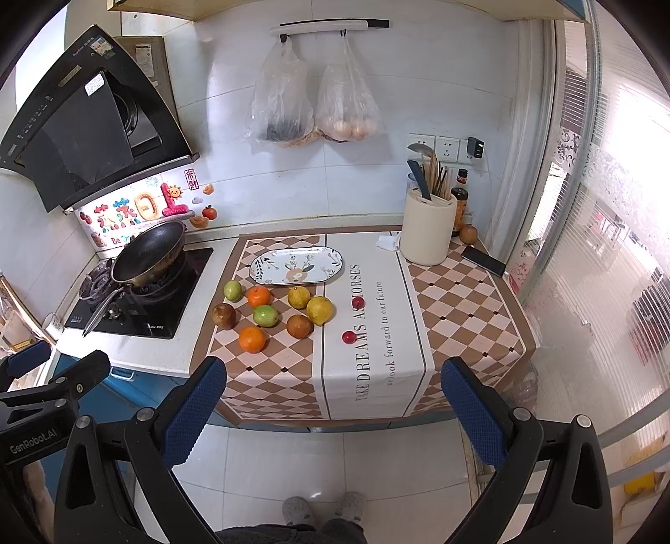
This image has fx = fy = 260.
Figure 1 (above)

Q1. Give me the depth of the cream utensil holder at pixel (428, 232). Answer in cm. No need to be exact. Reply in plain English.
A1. It's roughly 67 cm from the lens.

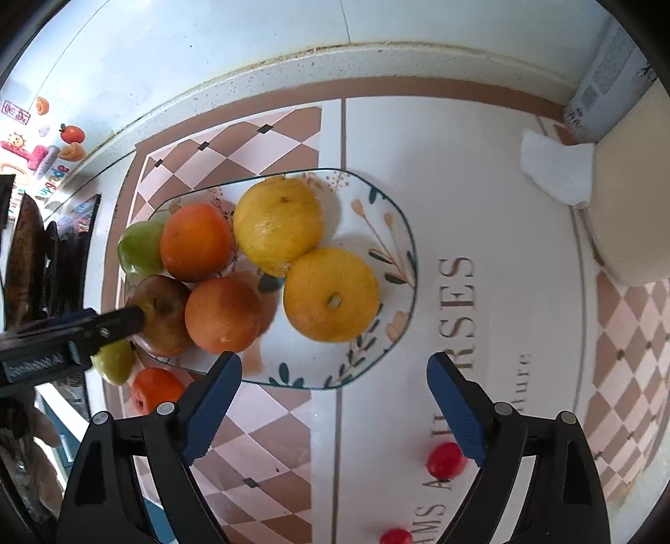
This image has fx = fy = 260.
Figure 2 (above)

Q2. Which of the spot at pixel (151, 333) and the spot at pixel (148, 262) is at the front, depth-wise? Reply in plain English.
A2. The spot at pixel (151, 333) is in front.

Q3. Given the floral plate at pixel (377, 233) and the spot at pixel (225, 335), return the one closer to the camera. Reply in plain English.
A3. That's the spot at pixel (225, 335).

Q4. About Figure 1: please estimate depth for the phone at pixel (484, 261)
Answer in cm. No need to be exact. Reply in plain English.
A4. Looks like 74 cm.

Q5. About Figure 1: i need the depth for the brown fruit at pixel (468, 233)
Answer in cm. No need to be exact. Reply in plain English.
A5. Roughly 79 cm.

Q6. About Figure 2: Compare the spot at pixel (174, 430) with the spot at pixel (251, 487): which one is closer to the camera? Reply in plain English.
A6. Should be the spot at pixel (174, 430).

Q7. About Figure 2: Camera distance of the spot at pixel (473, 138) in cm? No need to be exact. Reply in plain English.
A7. Somewhere near 19 cm.

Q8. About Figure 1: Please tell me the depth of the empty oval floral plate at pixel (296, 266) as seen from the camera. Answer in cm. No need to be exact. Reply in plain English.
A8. Looks like 77 cm.

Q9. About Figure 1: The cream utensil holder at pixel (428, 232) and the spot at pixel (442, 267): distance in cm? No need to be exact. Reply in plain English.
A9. 14 cm

